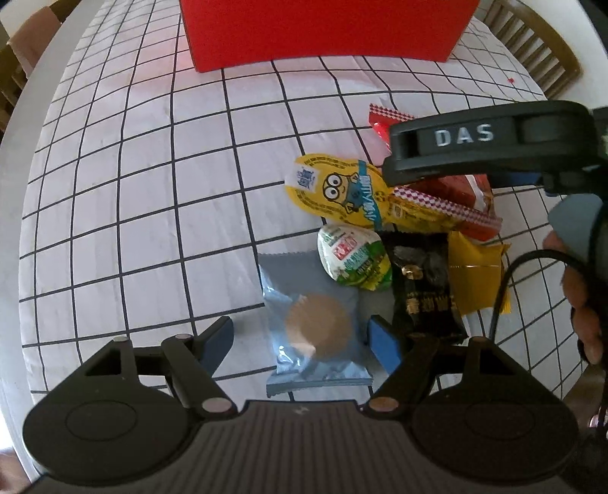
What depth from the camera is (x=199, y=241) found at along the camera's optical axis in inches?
6.60

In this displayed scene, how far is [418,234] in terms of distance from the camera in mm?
159

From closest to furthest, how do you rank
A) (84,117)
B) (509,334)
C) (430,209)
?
(430,209) < (509,334) < (84,117)

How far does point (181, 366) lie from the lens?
74mm

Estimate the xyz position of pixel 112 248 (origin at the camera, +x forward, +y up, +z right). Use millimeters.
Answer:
(162, 3, -126)

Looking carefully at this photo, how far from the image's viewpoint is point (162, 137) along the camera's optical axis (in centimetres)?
18.6

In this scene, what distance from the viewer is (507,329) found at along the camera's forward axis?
16.7 centimetres

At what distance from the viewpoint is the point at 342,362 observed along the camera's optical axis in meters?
0.13

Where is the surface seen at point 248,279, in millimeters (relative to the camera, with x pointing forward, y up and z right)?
(164, -15, -30)

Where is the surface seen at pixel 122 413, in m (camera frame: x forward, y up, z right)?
(0.049, -0.038, -0.042)

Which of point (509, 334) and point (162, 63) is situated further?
point (162, 63)

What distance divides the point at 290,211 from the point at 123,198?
0.12 metres

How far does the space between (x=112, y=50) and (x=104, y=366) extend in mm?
357

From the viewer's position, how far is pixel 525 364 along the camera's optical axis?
16.1 cm

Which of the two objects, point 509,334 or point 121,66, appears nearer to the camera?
point 509,334

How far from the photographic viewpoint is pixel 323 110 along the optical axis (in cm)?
20.1

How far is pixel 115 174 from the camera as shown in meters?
0.17

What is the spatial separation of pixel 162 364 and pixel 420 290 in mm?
126

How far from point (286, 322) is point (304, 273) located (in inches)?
1.14

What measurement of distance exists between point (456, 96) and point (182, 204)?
10.70 inches

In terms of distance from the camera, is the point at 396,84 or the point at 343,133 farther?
the point at 396,84

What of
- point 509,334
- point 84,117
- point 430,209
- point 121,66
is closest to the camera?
point 430,209

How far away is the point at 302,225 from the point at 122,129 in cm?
17.2
